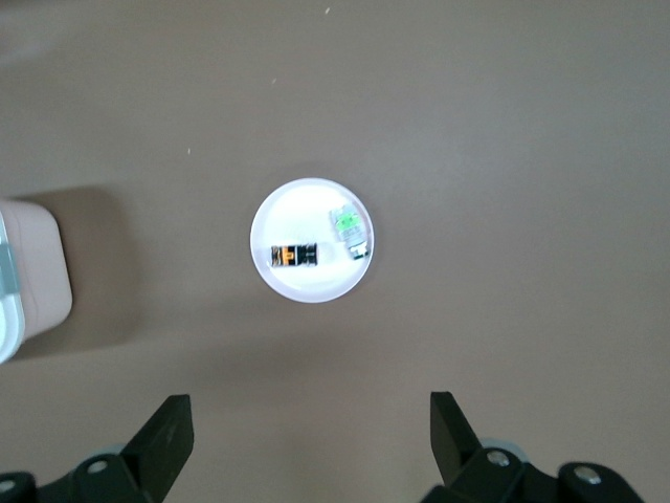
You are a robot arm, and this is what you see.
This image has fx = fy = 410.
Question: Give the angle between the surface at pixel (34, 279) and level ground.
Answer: Approx. 80°.

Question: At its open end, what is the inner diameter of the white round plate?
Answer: Approx. 17.3 cm.

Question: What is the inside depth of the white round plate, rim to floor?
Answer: Approx. 1.4 cm.

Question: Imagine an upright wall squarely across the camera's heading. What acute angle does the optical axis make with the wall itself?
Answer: Approx. 5°.

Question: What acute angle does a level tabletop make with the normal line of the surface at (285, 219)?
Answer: Approx. 87°.

